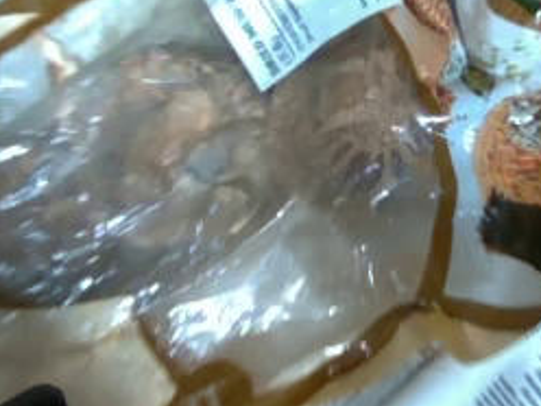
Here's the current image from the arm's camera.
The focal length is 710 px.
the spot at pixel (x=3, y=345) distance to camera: 0.191 meters
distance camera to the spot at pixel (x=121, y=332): 0.188 meters
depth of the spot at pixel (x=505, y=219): 0.158 meters
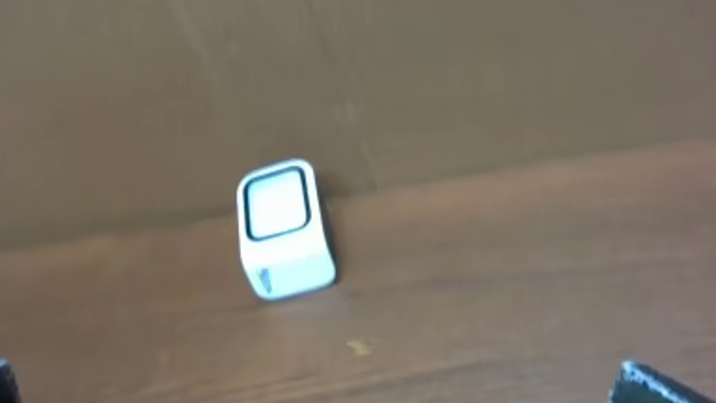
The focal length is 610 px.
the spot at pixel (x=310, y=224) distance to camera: 0.616 meters
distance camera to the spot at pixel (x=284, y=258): 0.607 meters
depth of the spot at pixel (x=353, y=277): 0.635 meters
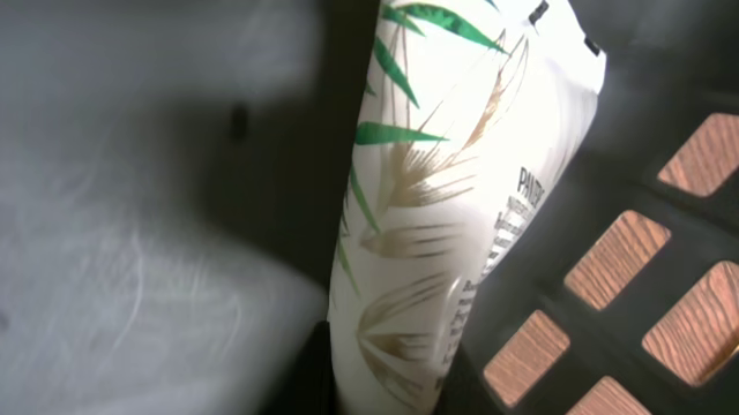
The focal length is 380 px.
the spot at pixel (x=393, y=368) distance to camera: 0.064 meters
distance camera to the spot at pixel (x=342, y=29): 0.080 meters
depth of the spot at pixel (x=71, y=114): 0.072 meters
